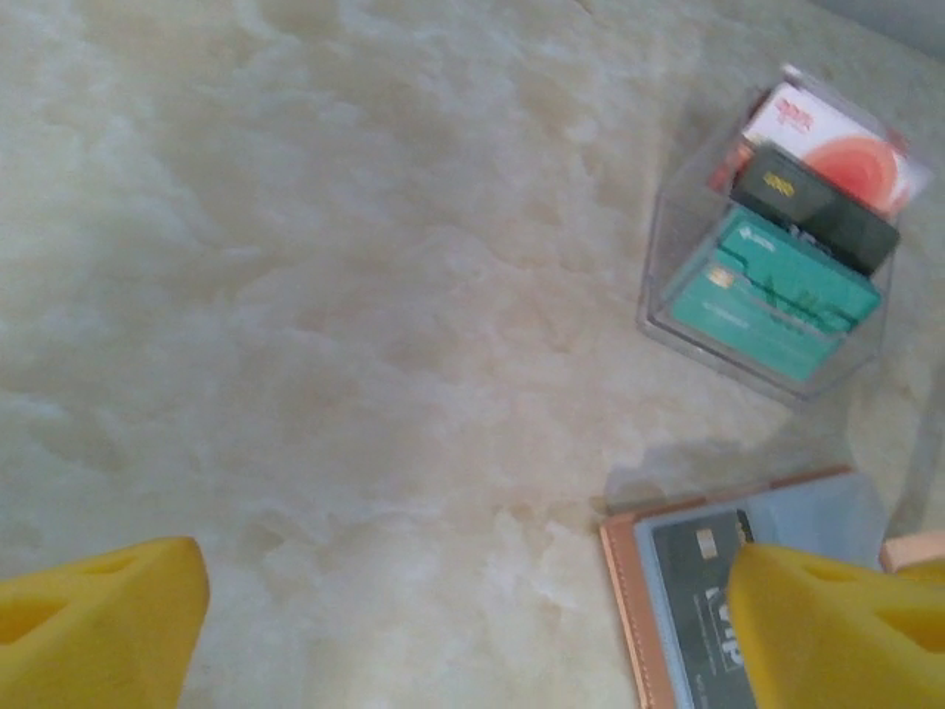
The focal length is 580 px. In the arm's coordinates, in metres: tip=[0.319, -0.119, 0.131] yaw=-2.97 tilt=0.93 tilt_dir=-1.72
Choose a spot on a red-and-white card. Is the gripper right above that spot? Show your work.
Red-and-white card: pixel (842, 148)
Spot straight below the gripper: (328, 592)
Error right in the picture ≈ 0.207 m
Error up in the picture ≈ 0.195 m
Picture right, in the arm's axes = (cos(yaw), sin(yaw)) = (cos(-2.97), sin(-2.97)) = (-0.985, -0.171)
Picture up, in the arm's axes = (-sin(yaw), cos(yaw)) = (0.171, -0.985)
Move = error right * picture right + error up * picture up = 0.207 * (-0.985, -0.171) + 0.195 * (0.171, -0.985) = (-0.171, -0.227) m
New position = tip + move = (0.319, -0.119) + (-0.171, -0.227) = (0.148, -0.346) m
Length of the move = sqrt((-0.171)^2 + (-0.227)^2) = 0.284 m
Lined up (within 0.02 m)? 0.284 >= 0.02, so no
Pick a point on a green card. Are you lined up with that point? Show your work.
Green card: pixel (768, 288)
Spot straight below the gripper: (328, 592)
Error right in the picture ≈ 0.185 m
Error up in the picture ≈ 0.134 m
Picture right, in the arm's axes = (cos(yaw), sin(yaw)) = (cos(-2.97), sin(-2.97)) = (-0.985, -0.171)
Picture up, in the arm's axes = (-sin(yaw), cos(yaw)) = (0.171, -0.985)
Move = error right * picture right + error up * picture up = 0.185 * (-0.985, -0.171) + 0.134 * (0.171, -0.985) = (-0.159, -0.164) m
New position = tip + move = (0.319, -0.119) + (-0.159, -0.164) = (0.160, -0.283) m
Length of the move = sqrt((-0.159)^2 + (-0.164)^2) = 0.228 m
Lined up (within 0.02 m)? 0.228 >= 0.02, so no
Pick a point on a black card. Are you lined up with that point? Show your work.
Black card: pixel (812, 207)
Spot straight below the gripper: (328, 592)
Error right in the picture ≈ 0.200 m
Error up in the picture ≈ 0.171 m
Picture right, in the arm's axes = (cos(yaw), sin(yaw)) = (cos(-2.97), sin(-2.97)) = (-0.985, -0.171)
Picture up, in the arm's axes = (-sin(yaw), cos(yaw)) = (0.171, -0.985)
Move = error right * picture right + error up * picture up = 0.200 * (-0.985, -0.171) + 0.171 * (0.171, -0.985) = (-0.168, -0.203) m
New position = tip + move = (0.319, -0.119) + (-0.168, -0.203) = (0.151, -0.322) m
Length of the move = sqrt((-0.168)^2 + (-0.203)^2) = 0.264 m
Lined up (within 0.02 m)? 0.264 >= 0.02, so no
